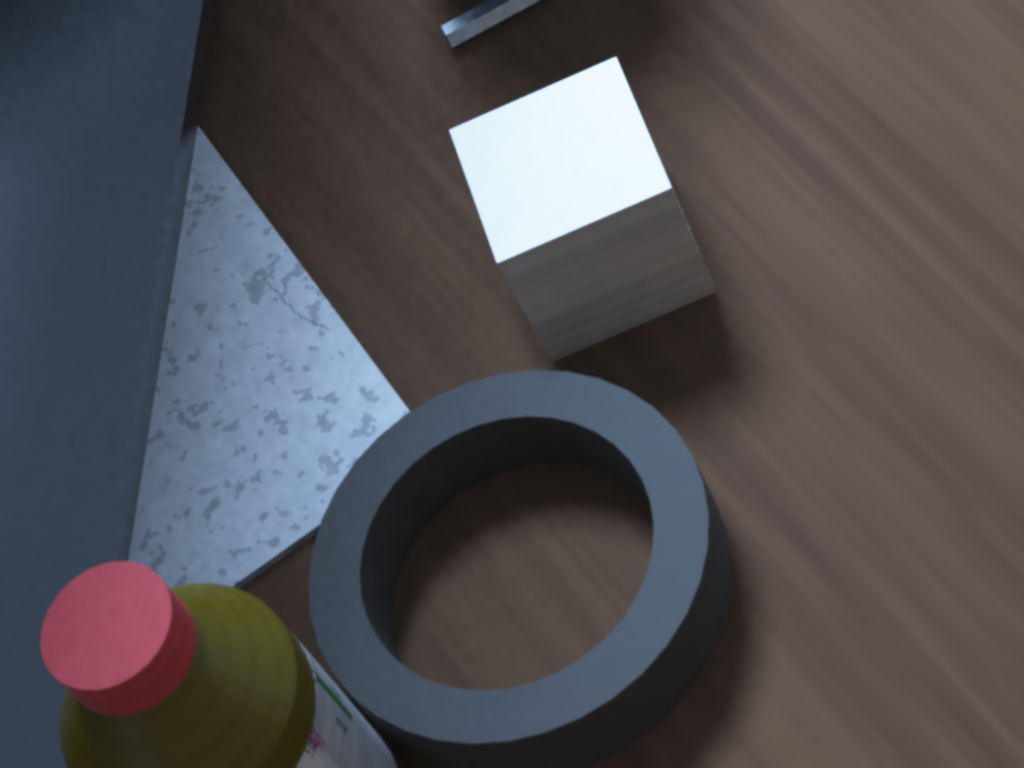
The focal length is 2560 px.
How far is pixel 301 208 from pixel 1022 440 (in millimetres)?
227

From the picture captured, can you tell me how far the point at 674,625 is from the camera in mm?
606

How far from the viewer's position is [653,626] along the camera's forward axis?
607 millimetres

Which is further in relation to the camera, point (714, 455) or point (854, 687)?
point (714, 455)

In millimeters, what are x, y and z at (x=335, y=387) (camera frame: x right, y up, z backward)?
(-48, -1, -701)

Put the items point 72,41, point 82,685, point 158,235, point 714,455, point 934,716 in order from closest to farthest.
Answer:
point 82,685 → point 934,716 → point 714,455 → point 158,235 → point 72,41

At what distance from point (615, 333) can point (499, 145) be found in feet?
0.197

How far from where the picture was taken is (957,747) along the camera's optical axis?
1.948 feet

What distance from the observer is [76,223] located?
0.750 meters

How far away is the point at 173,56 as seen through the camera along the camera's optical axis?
77.4cm

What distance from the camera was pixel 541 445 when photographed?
0.662m

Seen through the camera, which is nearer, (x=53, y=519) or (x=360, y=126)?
(x=53, y=519)

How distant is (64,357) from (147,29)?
4.64 inches

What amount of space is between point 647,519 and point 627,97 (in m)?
0.109

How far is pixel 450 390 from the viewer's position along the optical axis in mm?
662

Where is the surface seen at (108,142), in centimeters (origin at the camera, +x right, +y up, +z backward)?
(-12.0, 7.2, -76.3)

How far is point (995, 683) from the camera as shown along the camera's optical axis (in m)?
0.599
